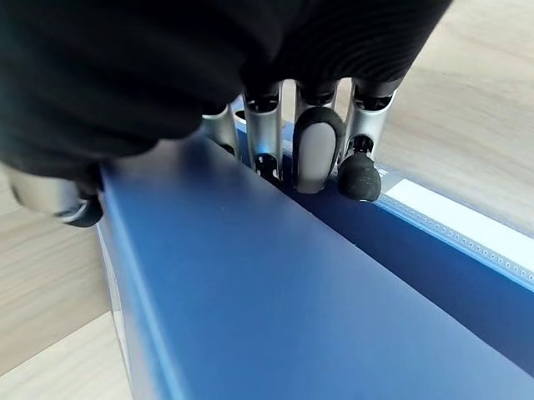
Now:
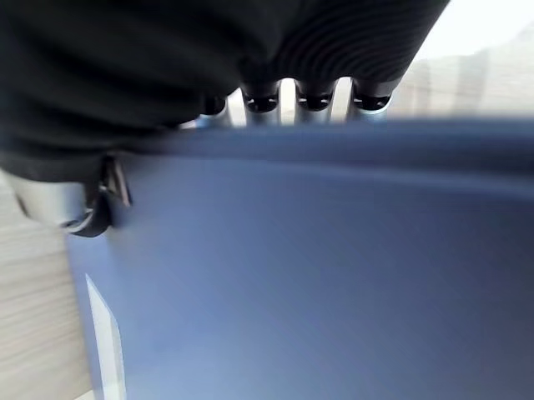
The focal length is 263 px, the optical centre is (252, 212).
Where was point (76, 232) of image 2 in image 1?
on the gripper
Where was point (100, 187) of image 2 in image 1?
on the gripper
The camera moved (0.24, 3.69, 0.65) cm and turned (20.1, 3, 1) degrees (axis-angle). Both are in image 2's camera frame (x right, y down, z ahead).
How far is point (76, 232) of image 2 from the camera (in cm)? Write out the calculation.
Same point in image 1: it moves with the camera, so can't triangulate
Estimated depth ≈ 9.7 cm
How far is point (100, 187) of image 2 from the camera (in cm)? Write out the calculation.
Same point in image 1: it moves with the camera, so can't triangulate
Estimated depth ≈ 9.5 cm
